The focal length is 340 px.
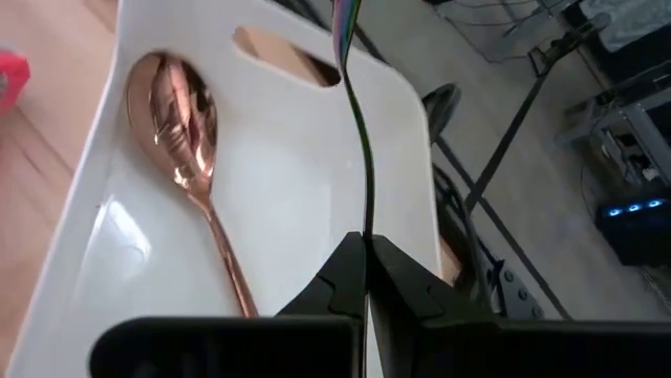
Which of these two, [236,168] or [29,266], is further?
[236,168]

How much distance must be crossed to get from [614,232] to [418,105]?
11.108ft

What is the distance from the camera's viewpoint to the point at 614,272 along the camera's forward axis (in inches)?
103.72

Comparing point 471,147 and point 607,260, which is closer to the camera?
point 471,147

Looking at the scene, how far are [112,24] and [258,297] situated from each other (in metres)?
0.169

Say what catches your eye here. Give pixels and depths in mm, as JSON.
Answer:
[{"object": "smooth white plastic tray", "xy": [316, 158], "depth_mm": 224}]

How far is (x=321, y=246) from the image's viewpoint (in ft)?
0.680

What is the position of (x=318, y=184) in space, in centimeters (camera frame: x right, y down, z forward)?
(-1.1, -0.4, 22.3)

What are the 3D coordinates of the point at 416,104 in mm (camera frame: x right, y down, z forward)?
(41, -43, 172)

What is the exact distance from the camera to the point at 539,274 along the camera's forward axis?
200.7cm

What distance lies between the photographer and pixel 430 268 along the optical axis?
0.152 m

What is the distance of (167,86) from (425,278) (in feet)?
0.450

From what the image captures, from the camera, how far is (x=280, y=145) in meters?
0.216

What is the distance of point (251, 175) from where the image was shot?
0.661 ft

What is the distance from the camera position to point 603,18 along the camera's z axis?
3.078 m

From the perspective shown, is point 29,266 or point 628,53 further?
point 628,53

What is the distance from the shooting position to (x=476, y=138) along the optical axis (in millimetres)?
2116

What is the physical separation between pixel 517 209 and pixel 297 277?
2230 mm
